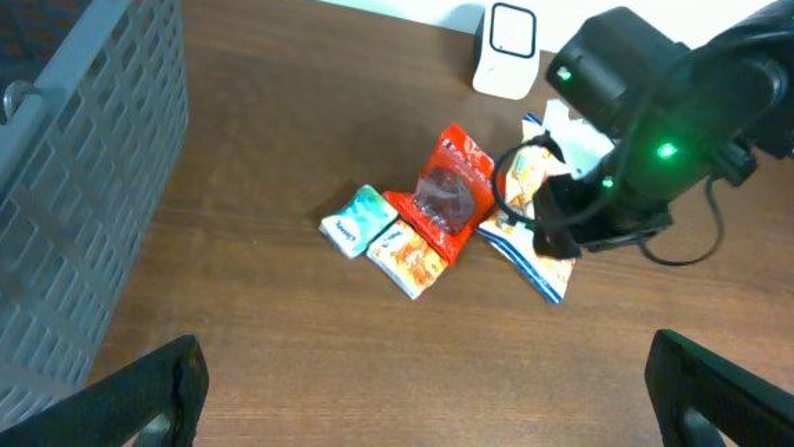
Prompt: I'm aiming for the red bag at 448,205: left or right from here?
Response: Right

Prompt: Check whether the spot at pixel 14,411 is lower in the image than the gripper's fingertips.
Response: Yes

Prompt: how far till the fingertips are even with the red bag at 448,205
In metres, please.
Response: Approximately 0.396 m

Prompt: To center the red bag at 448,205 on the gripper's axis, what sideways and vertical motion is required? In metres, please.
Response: Right: 0.021 m, down: 0.166 m

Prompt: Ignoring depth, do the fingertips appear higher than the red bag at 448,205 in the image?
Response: No

